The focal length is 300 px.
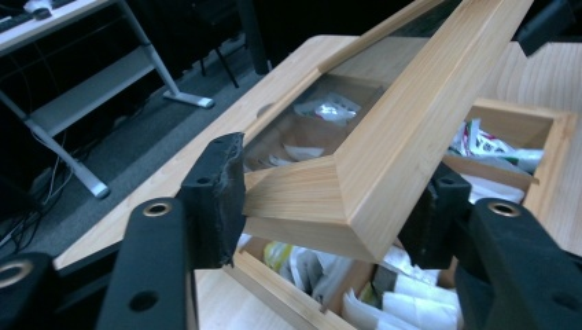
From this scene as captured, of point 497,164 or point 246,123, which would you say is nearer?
point 497,164

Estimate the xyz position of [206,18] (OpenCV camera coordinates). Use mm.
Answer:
(-478, -841, 1705)

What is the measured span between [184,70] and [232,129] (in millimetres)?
2086

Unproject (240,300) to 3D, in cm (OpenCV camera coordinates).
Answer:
(-4.3, 11.9, 25.9)

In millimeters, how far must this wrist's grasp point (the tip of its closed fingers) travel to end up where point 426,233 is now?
44

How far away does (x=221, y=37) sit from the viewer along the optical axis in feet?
7.75

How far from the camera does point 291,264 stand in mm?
201

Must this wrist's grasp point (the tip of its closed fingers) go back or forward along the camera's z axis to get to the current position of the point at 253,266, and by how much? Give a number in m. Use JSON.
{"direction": "forward", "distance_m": 0.083}

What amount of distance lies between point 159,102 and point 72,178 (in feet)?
2.40

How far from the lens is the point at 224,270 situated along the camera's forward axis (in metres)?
0.28

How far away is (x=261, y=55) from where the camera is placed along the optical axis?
1.50 metres

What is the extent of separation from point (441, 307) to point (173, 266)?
6.68 inches

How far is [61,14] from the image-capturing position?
1206 mm

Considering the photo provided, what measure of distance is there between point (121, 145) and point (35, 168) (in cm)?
49.3

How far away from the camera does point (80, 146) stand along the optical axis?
188.2 cm

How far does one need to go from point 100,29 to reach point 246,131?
1.90m

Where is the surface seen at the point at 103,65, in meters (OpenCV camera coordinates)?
(-1.121, -0.598, 1.777)

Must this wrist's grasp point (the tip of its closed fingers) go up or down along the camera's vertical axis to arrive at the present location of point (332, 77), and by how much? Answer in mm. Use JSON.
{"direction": "up", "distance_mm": 105}

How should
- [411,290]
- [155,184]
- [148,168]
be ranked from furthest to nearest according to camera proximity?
1. [148,168]
2. [155,184]
3. [411,290]

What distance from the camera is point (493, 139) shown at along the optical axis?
0.769ft

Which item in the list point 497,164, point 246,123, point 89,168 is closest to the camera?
point 497,164

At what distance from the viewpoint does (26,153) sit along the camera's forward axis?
1685 mm

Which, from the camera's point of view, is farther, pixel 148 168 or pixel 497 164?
pixel 148 168

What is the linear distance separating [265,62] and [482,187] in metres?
1.45

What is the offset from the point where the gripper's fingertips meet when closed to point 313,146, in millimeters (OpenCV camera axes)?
(14, -25, 194)

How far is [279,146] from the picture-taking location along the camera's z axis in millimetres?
307

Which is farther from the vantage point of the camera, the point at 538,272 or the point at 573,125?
the point at 573,125
